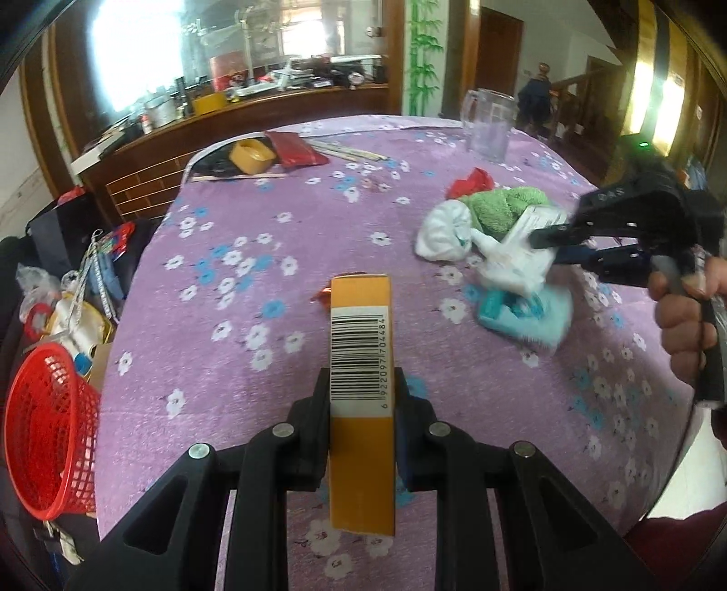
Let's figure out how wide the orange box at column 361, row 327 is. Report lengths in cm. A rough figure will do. Approximately 2cm
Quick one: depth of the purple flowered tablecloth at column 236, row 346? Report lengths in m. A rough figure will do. Approximately 0.22m
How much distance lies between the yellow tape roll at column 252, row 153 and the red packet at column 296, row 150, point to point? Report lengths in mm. Approximately 78mm
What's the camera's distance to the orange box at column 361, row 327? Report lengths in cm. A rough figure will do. Approximately 10cm
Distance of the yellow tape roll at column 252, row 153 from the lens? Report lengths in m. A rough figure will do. Approximately 0.39m
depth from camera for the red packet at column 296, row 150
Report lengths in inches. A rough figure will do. Approximately 17in
